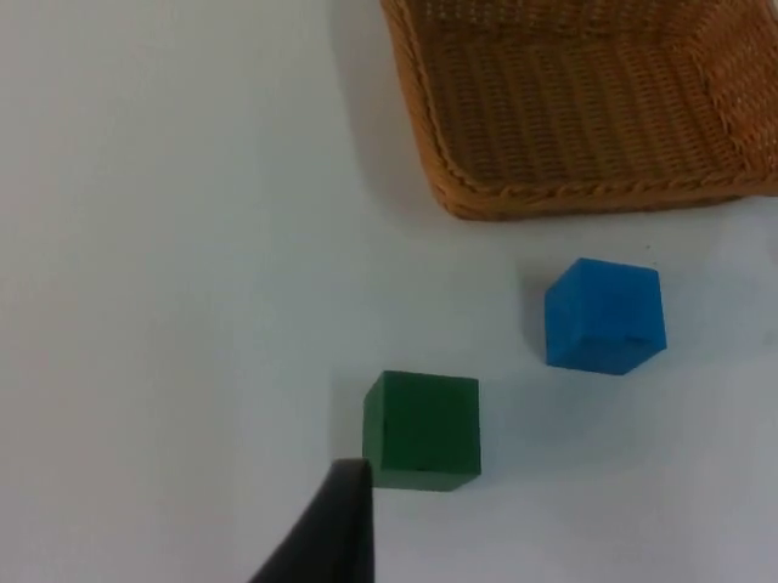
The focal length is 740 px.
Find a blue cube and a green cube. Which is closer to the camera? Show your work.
Blue cube: at (604, 313), depth: about 41.1 cm
Green cube: at (422, 428), depth: about 35.8 cm
Depths: 35.8 < 41.1
Closer to the camera: green cube
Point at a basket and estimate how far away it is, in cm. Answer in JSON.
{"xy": [486, 196], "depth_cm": 40.7}
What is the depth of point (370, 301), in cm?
43.4
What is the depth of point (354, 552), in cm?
8.5
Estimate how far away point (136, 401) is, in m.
0.378
